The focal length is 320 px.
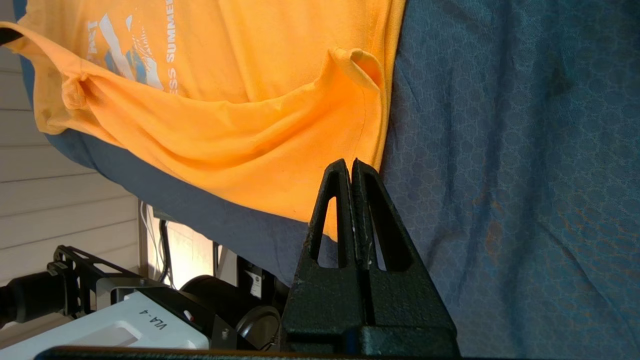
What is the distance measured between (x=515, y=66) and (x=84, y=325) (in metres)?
0.570

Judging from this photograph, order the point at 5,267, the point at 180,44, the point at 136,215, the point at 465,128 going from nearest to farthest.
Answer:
the point at 465,128 < the point at 180,44 < the point at 5,267 < the point at 136,215

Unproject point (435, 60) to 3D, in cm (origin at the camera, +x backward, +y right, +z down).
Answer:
(-17.2, 5.9, -6.4)

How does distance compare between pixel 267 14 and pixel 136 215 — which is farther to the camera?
pixel 136 215

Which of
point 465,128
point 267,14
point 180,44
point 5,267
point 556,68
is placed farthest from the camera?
point 5,267

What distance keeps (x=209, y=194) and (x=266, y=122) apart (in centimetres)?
13.1

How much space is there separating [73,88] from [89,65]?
3.9 cm

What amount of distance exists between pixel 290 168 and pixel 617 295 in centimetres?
18.9

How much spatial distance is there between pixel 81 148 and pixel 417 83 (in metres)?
0.511

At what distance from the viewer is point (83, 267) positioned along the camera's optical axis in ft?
1.999

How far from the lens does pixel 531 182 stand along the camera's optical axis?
6.35 inches

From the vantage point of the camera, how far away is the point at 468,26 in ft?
0.539

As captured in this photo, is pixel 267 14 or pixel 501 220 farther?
pixel 267 14

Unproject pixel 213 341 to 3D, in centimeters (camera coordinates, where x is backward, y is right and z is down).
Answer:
(-43.2, -15.0, 21.8)

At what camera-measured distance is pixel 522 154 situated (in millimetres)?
158

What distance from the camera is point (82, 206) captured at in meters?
1.290

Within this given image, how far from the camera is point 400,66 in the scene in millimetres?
178

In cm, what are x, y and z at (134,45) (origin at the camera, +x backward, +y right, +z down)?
(-33.4, -19.8, -14.1)

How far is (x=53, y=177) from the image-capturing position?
119.1 centimetres

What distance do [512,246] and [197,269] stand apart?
1.349 meters

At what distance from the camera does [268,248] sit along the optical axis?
29.3 centimetres

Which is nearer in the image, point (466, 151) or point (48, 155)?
point (466, 151)

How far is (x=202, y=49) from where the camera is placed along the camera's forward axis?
277mm
